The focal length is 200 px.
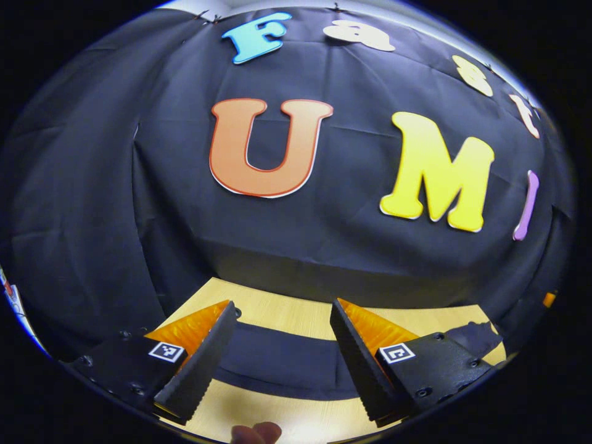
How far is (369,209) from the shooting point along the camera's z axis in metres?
0.402

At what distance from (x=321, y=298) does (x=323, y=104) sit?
1.845 ft

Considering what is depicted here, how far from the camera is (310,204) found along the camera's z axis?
0.420m

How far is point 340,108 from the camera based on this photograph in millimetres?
362

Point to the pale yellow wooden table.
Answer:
(290, 416)

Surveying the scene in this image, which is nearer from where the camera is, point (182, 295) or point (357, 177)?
point (357, 177)

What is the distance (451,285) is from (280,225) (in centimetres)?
55.7

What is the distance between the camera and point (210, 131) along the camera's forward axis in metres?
0.414

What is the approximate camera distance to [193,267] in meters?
0.558

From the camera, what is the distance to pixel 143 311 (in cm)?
50.0

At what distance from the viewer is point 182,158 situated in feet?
1.419

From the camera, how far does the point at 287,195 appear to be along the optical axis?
1.388 feet

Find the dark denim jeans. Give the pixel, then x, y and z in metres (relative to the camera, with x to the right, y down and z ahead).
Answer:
[278, 364], at (-0.032, 0.326, 0.300)

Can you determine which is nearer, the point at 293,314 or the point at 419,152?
the point at 419,152

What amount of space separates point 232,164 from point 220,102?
0.198m

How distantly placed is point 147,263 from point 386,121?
851 millimetres

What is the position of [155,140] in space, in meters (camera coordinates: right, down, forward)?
(-0.399, -0.270, 0.415)

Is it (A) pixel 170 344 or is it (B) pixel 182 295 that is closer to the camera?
(A) pixel 170 344

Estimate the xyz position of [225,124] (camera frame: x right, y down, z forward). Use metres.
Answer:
(-0.167, -0.269, 0.400)
